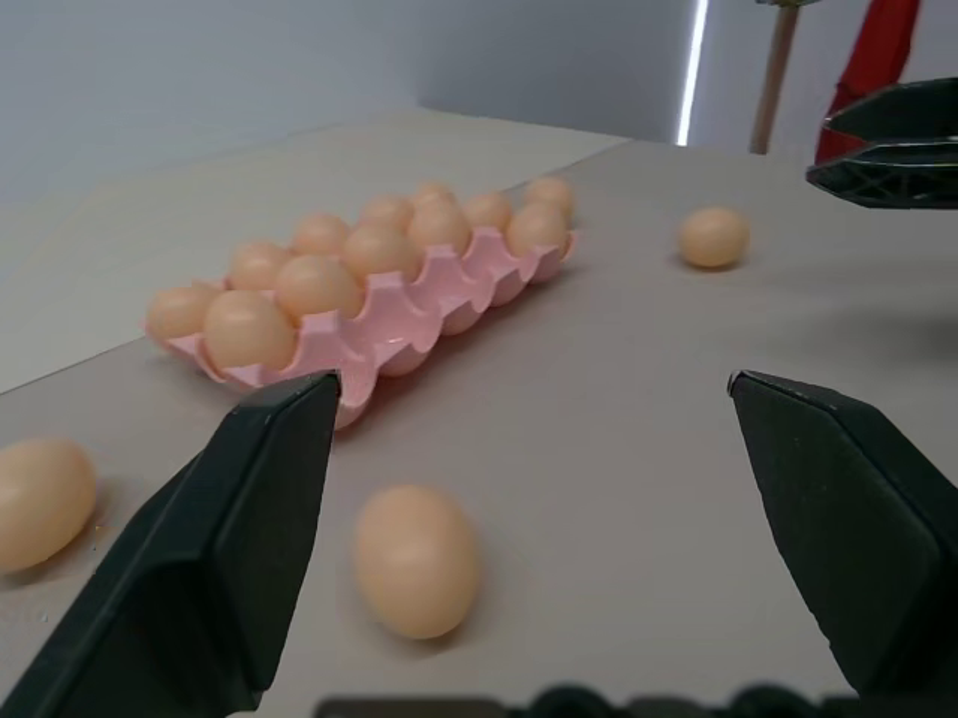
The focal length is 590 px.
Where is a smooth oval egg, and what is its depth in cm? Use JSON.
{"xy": [247, 332], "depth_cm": 26.2}
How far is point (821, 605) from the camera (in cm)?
7.8
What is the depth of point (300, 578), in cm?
8.0
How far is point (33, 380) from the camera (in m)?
0.30
